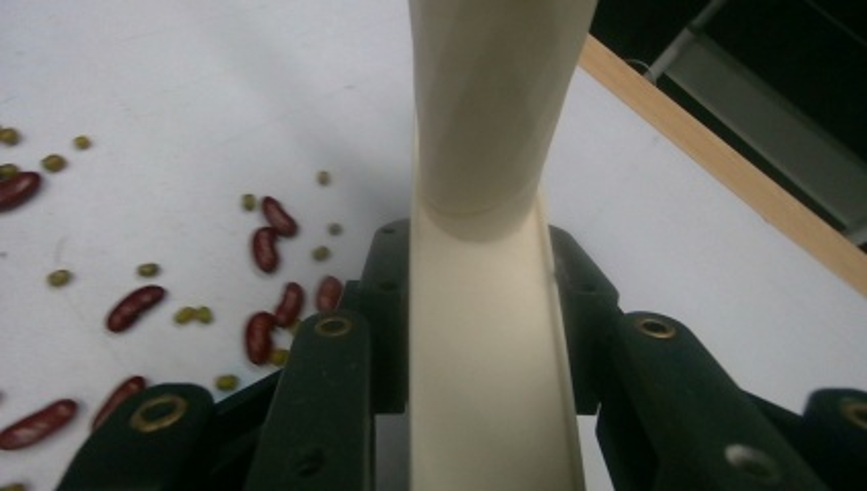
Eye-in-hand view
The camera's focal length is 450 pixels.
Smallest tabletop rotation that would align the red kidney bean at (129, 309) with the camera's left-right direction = 61 degrees
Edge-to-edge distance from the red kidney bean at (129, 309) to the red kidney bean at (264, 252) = 1.1 inches
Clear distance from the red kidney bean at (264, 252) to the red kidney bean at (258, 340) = 0.6 inches
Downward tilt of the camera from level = 52 degrees
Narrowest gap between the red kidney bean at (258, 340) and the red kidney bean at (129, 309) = 0.9 inches
